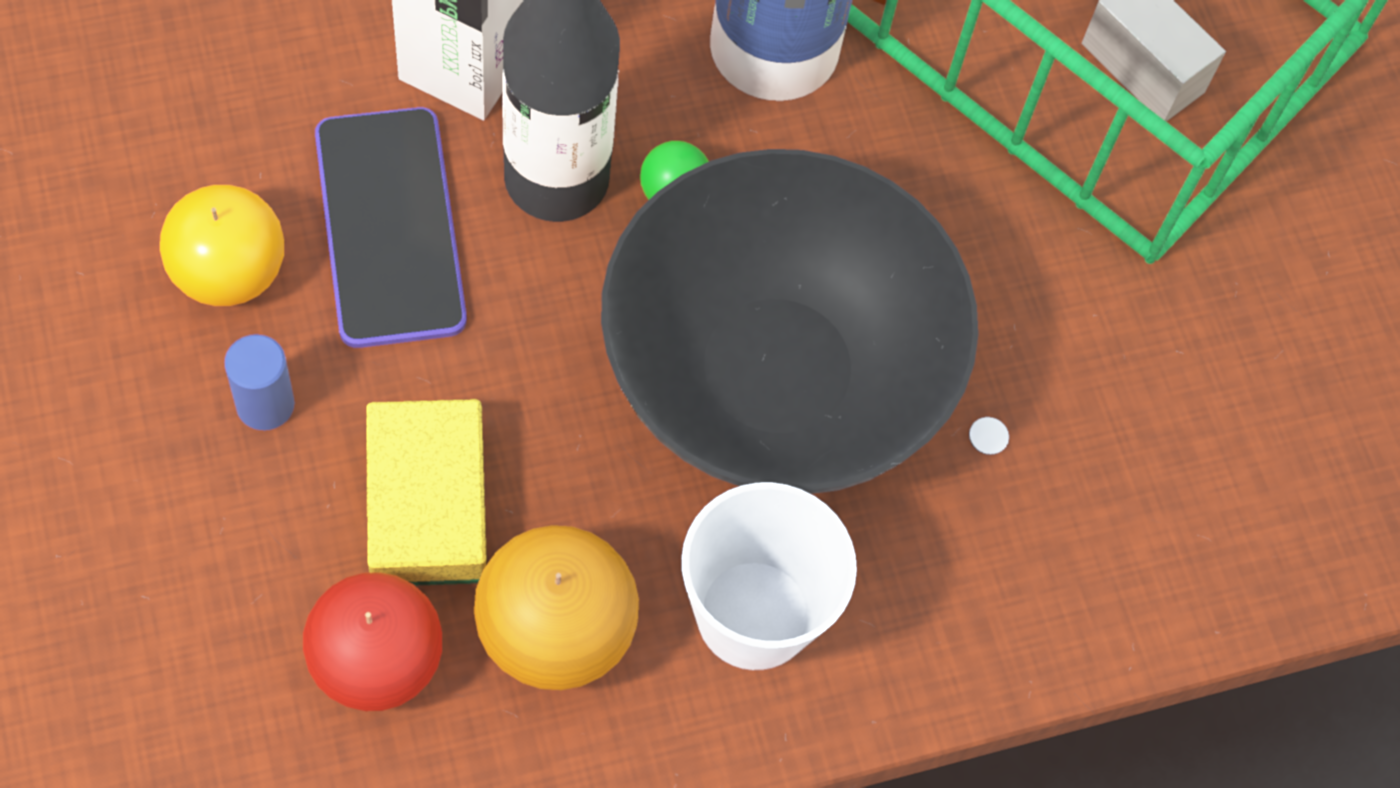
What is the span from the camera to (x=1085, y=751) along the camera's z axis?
73.33 inches

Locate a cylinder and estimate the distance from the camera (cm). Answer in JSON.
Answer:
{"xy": [260, 382], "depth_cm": 118.9}

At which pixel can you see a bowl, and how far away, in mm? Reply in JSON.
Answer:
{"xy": [789, 320], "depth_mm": 1284}

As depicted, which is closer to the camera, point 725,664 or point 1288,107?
point 725,664

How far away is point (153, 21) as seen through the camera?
4.386 feet

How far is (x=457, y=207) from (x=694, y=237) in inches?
5.41

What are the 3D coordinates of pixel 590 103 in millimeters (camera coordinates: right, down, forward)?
(-56, -149, 1196)

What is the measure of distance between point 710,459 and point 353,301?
21.6cm

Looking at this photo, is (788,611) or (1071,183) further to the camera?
(1071,183)

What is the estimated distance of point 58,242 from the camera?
1275mm

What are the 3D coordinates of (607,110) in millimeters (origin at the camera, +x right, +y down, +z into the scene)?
(-48, -149, 1219)

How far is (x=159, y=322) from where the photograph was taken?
126.0cm

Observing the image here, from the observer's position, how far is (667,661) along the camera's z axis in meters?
1.203

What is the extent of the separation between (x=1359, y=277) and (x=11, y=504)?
0.754 meters

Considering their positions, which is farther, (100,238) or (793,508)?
(100,238)

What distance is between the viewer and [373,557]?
118.0 cm

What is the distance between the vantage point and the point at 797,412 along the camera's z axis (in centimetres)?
126.2

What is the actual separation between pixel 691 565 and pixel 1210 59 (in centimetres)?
43.7

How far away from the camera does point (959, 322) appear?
1236 mm
